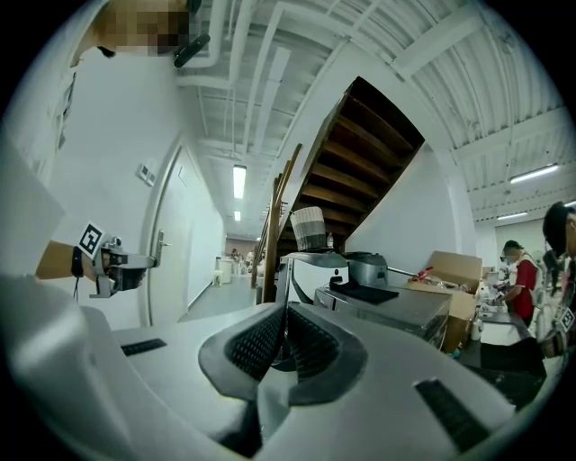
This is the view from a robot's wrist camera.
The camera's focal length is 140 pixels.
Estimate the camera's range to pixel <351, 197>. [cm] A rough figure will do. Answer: about 187 cm
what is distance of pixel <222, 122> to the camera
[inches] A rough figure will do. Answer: about 48 in
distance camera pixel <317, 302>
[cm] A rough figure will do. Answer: about 74 cm
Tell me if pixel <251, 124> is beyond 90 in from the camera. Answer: no
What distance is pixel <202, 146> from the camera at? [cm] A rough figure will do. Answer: about 144 cm
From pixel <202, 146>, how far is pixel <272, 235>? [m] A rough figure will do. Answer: about 1.63 m
